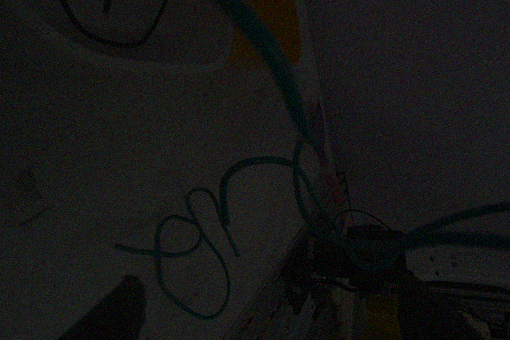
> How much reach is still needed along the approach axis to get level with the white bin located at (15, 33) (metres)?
About 0.067 m
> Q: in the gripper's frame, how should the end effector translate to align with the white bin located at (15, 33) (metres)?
0.112 m left, 0.071 m up
